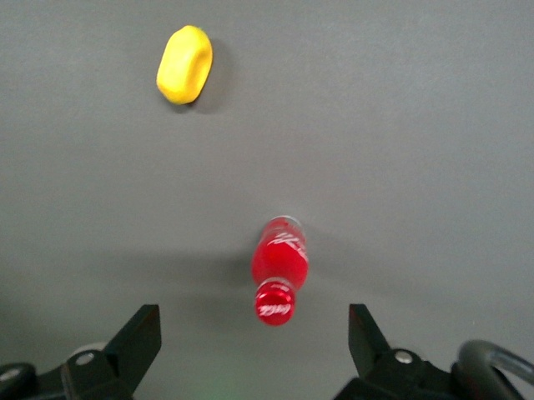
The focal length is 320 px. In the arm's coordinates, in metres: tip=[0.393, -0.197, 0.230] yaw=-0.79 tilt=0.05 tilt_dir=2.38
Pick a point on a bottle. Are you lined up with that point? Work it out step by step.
Bottle: at (279, 258)
Where the gripper would land: (266, 246)
Offset right in the image: about 0.011 m
Offset up in the image: about -0.006 m
Image right, in the arm's axes = (cos(yaw), sin(yaw)) = (cos(-0.79), sin(-0.79)) = (0.704, -0.710)
Image up, in the arm's axes = (-sin(yaw), cos(yaw)) = (0.710, 0.704)
Move = offset right * image right + offset up * image up = 0.011 * (0.704, -0.710) + (-0.006) * (0.710, 0.704) = (0.003, -0.012) m
New position = tip + move = (0.393, -0.197) + (0.003, -0.012) = (0.396, -0.209) m
Distance to move = sqrt(0.003^2 + (-0.012)^2) = 0.012 m
Lined up (within 0.02 m)? 0.012 < 0.02, so yes
